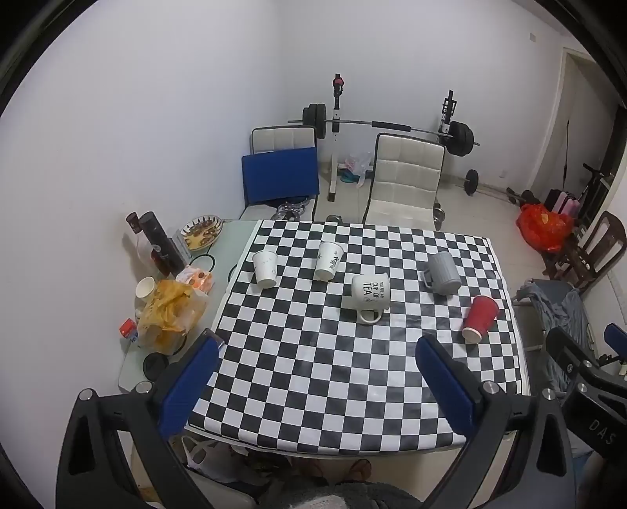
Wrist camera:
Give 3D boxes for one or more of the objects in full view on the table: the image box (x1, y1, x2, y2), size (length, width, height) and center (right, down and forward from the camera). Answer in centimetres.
- red paper cup: [462, 296, 498, 344]; [10.8, 8.2, 8.1]; [43.3, 17.2, 51.0] cm
- white mug: [352, 273, 391, 325]; [9.2, 8.8, 9.5]; [13.9, 11.3, 57.1] cm
- gray mug: [423, 251, 462, 296]; [11.1, 7.7, 8.1]; [36.0, 5.7, 61.8] cm

